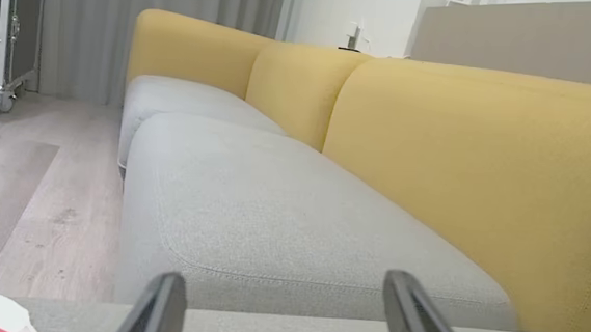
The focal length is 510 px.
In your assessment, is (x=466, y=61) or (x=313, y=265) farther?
(x=466, y=61)

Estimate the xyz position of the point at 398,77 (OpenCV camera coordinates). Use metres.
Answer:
(0.272, -0.230, 1.407)

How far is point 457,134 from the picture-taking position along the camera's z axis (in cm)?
108.2

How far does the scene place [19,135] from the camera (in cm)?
219.5

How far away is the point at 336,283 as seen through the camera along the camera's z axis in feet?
2.12

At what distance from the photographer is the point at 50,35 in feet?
10.80

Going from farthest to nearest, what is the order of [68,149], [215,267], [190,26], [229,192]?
[190,26]
[68,149]
[229,192]
[215,267]

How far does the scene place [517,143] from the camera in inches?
36.15

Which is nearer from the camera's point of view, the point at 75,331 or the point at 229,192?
the point at 75,331

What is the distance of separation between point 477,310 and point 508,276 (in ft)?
0.51

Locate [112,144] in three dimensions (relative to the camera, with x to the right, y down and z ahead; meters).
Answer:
(-0.869, -0.098, 2.437)

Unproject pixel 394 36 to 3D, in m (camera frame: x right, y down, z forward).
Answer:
(0.382, -0.492, 2.078)

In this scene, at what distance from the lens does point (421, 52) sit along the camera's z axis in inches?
75.49

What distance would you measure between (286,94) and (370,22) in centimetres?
51.3

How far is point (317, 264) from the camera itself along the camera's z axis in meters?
0.66

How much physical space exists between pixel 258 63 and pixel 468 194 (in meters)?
1.86

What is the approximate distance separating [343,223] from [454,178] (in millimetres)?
359

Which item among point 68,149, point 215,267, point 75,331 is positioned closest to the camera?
point 75,331

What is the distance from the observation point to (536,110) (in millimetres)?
918

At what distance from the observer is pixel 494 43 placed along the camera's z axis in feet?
5.07

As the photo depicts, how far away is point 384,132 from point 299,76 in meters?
0.74

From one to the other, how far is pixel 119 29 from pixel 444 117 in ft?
9.18

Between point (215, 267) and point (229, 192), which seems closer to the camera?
point (215, 267)
